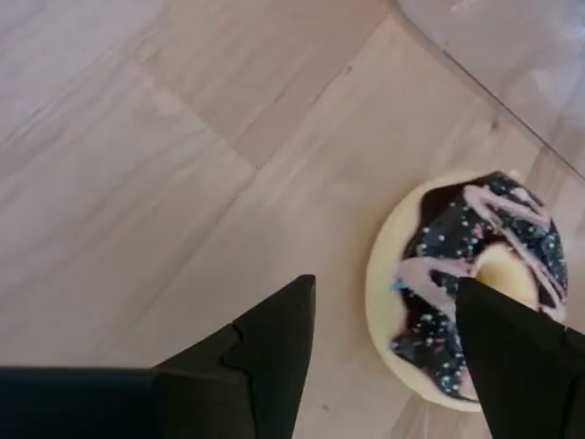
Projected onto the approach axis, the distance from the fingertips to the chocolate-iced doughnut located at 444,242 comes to 3.0 cm.
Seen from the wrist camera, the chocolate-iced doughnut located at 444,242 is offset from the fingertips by 2.3 cm right.
